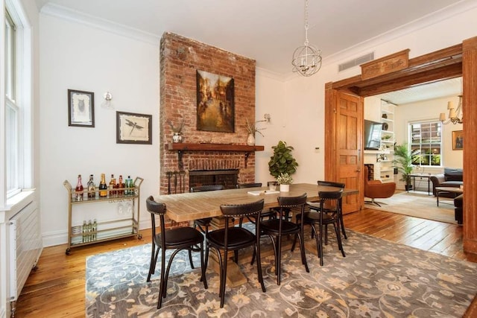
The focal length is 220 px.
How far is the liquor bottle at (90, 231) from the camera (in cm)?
321.1
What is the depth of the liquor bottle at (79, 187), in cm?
313.5
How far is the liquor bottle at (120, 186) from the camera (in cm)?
345.9
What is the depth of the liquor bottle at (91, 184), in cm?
326.8
